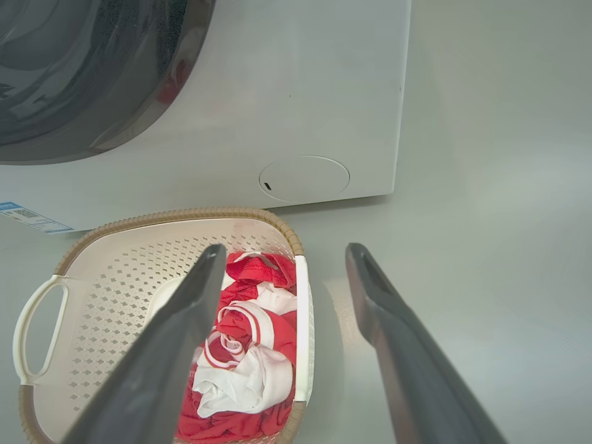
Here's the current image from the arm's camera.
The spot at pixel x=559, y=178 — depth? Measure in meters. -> The spot at pixel x=559, y=178 sits about 0.386 meters away.
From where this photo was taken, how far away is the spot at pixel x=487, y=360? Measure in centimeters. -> Looks like 31.2 centimeters.
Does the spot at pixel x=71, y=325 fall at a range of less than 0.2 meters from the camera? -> No.
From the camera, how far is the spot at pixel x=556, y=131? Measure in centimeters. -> It's about 41.8 centimeters away.
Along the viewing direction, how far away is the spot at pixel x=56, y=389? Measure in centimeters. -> The camera is 28.8 centimeters from the spot at pixel x=56, y=389.
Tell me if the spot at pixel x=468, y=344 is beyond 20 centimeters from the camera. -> Yes.
